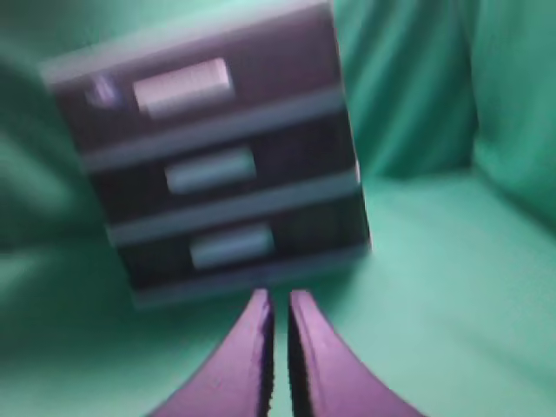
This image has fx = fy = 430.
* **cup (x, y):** not in frame
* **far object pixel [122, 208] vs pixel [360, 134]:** pixel [360, 134]
